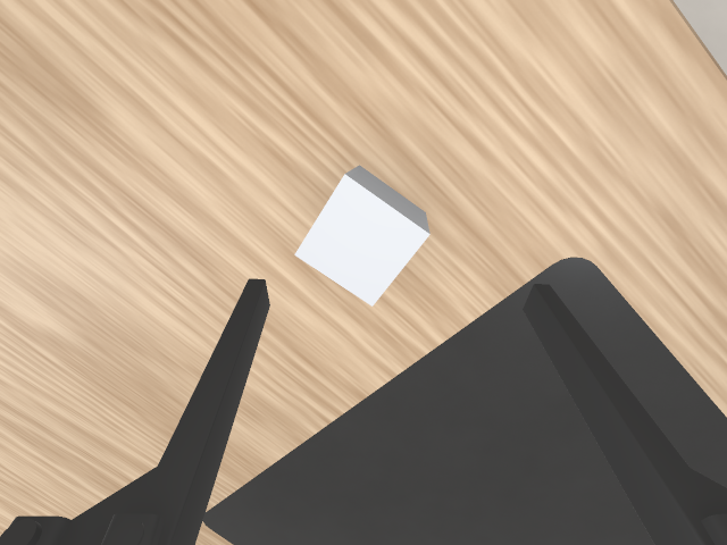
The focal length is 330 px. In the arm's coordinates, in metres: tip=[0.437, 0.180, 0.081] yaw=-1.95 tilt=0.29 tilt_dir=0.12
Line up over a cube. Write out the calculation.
Cube: pixel (365, 235)
Where the gripper would land: (401, 258)
Error right in the picture ≈ -0.015 m
Error up in the picture ≈ 0.009 m
Picture right, in the arm's axes = (cos(yaw), sin(yaw)) = (cos(-1.95), sin(-1.95)) = (-0.370, -0.929)
Picture up, in the arm's axes = (-sin(yaw), cos(yaw)) = (0.929, -0.370)
Move = error right · picture right + error up · picture up = -0.015 · (-0.370, -0.929) + 0.009 · (0.929, -0.370) = (0.014, 0.011) m
New position = tip + move = (0.437, 0.180) + (0.014, 0.011) = (0.451, 0.191) m
Distance to move = √(0.014² + 0.011²) = 0.018 m
Already lined up (within 0.02 m)? 0.018 < 0.02, so yes
